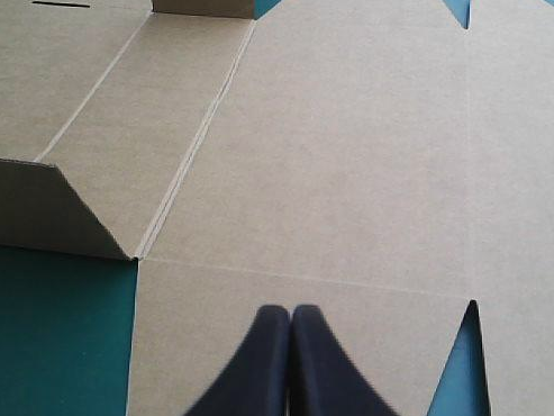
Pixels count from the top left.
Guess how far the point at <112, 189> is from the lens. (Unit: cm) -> About 35.2 cm from the camera.
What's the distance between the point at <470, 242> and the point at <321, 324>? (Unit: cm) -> My estimate is 23.1 cm.
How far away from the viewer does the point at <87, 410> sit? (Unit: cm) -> Somewhere near 25.7 cm.
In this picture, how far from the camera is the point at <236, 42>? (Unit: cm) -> It's 47.2 cm away.
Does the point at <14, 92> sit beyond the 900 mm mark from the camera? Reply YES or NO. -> NO
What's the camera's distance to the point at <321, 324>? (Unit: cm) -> Estimated at 10.9 cm.
